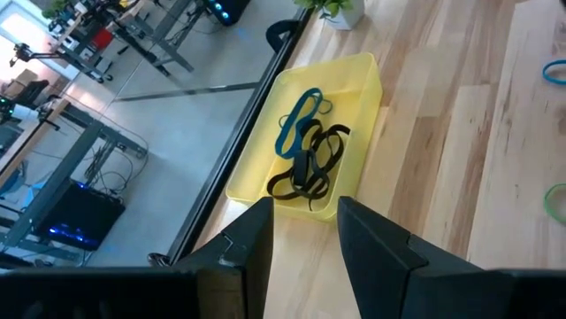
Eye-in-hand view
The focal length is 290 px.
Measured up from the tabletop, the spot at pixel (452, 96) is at 0.0cm.
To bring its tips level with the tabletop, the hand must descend 25.2cm.
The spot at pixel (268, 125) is 3.3cm above the tabletop.
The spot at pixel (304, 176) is 1.7cm above the tabletop.
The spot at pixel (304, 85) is 2.6cm above the tabletop.
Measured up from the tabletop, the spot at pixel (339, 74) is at 3.5cm.
